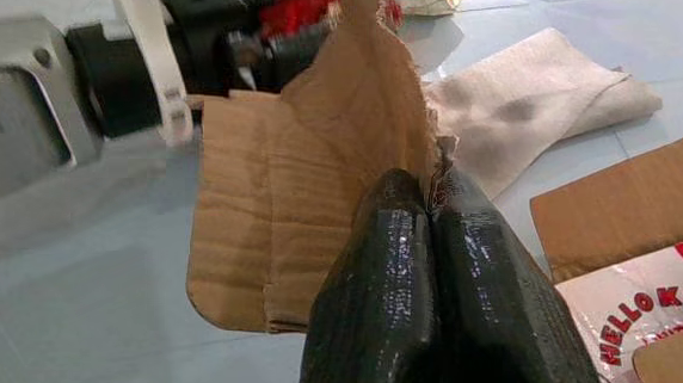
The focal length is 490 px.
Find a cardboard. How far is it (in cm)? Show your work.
Position in the image: (675, 193)
Opposite edges: (628, 160), (661, 247)
Size in pixels = √((661 − 628)² + (247 − 160)²) = 93 px
Physical size ≈ 3.1 cm
Distance from the camera = focal length × physical size ÷ size in pixels = 490 × 3.1 ÷ 93 = 16.3 cm
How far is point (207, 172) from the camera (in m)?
0.14
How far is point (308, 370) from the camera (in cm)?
6.1
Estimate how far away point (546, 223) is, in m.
0.17
